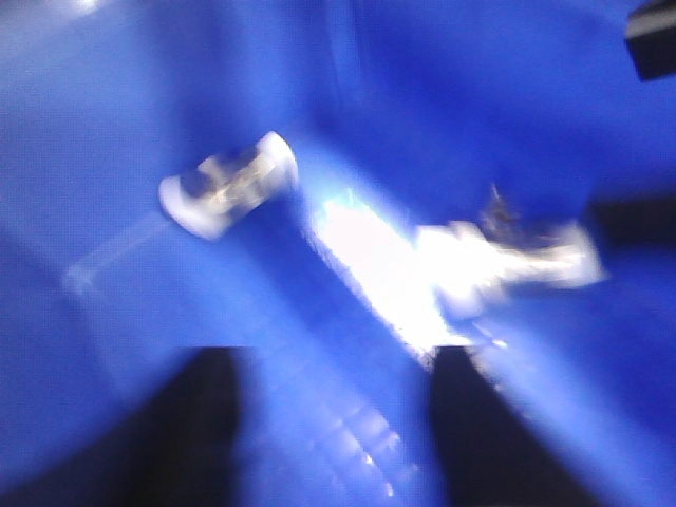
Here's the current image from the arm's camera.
depth reading for the blue box located at (x=128, y=350) (millimetres):
342
far object the surface at (x=454, y=172) vs the surface at (x=39, y=105):
surface at (x=454, y=172)
more distant of the surface at (x=501, y=488) / the surface at (x=266, y=413):
surface at (x=266, y=413)
farther item, the surface at (x=158, y=217) vs the surface at (x=284, y=459):
surface at (x=158, y=217)
the surface at (x=54, y=299) depth estimate (millimetres):
344
